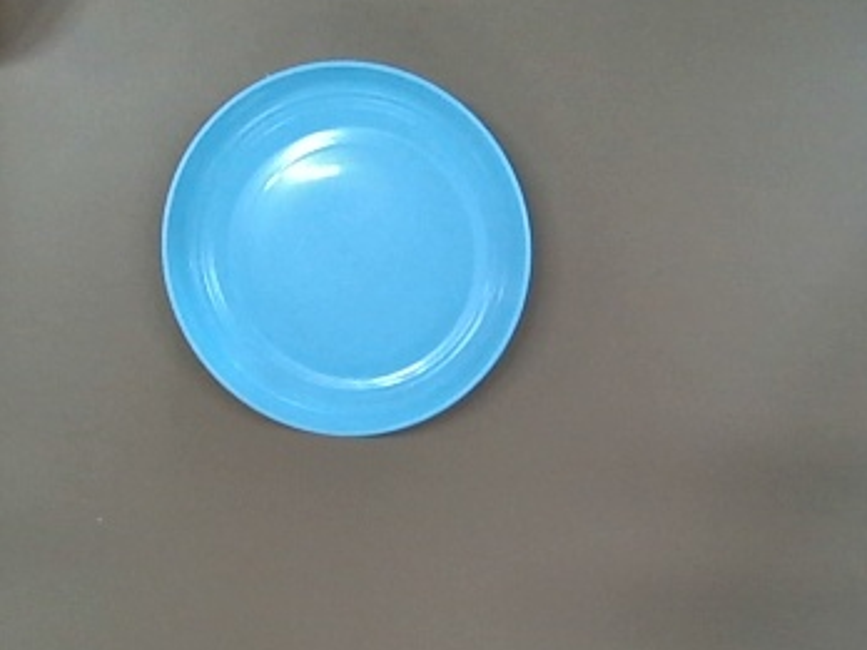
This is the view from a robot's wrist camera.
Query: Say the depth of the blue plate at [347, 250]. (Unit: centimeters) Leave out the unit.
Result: 53.3
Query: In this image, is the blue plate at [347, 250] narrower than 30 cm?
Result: yes
